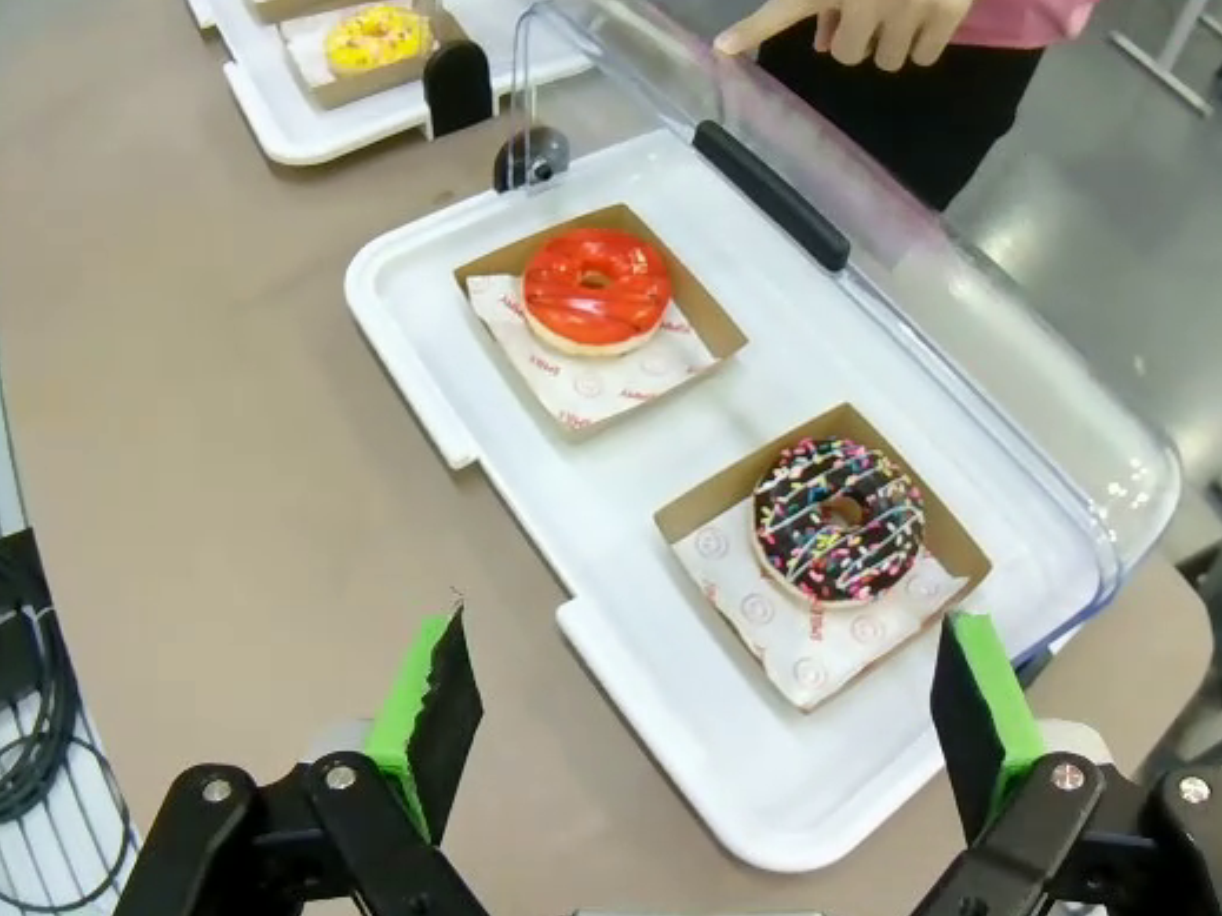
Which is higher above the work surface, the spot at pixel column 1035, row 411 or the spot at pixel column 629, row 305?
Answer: The spot at pixel column 1035, row 411
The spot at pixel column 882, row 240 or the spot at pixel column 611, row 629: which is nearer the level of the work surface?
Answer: The spot at pixel column 611, row 629
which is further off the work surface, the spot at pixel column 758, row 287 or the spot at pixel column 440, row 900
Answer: The spot at pixel column 440, row 900
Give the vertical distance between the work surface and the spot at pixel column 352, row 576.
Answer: About 0.0 in
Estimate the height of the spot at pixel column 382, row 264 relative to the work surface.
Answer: About 0.9 in
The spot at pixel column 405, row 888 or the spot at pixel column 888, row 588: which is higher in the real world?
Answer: The spot at pixel column 405, row 888
